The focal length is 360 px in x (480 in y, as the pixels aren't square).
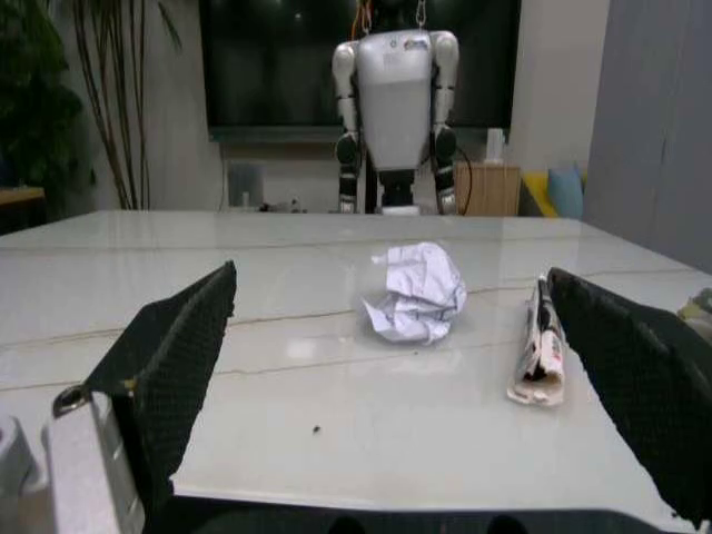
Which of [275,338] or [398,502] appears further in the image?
[275,338]

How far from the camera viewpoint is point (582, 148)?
2288 mm

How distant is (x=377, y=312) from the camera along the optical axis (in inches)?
14.77

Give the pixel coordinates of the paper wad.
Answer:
(415, 292)

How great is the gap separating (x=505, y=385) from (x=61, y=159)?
293.1 centimetres

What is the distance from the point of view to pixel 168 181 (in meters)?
2.509

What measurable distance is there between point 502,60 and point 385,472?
235.8cm

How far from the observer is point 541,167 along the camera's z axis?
7.631 ft

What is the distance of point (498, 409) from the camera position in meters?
0.273

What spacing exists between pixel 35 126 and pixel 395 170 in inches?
92.61

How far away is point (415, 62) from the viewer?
3.128 feet

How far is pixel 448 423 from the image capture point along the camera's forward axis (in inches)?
10.24

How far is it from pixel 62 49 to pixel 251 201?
1454 mm

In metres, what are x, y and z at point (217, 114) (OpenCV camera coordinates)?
(-0.870, -0.734, 2.290)

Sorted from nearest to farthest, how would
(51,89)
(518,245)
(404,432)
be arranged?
(404,432) → (518,245) → (51,89)

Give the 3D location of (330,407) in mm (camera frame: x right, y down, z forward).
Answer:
(-17, 82, 276)

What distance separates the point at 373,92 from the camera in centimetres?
98.0

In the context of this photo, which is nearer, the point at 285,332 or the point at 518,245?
the point at 285,332
